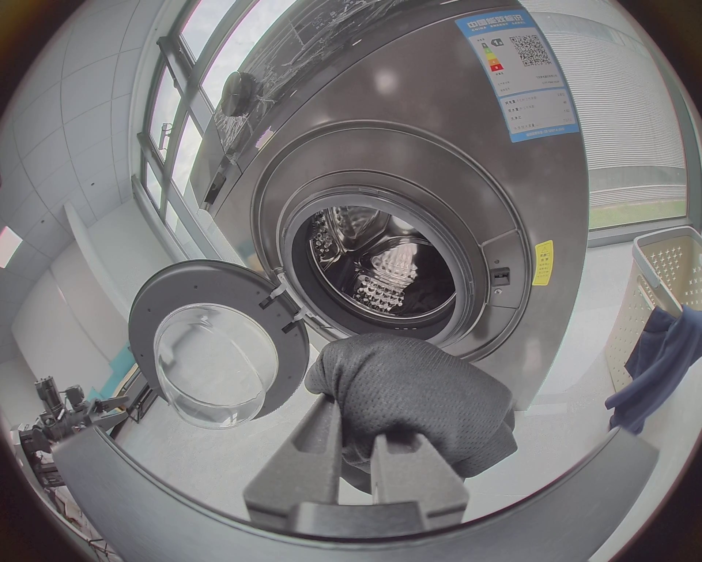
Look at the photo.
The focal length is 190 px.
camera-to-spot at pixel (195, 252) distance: 237.2 cm
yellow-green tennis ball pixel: yellow-green tennis ball not found
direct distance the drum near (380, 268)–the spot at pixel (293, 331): 36.4 cm
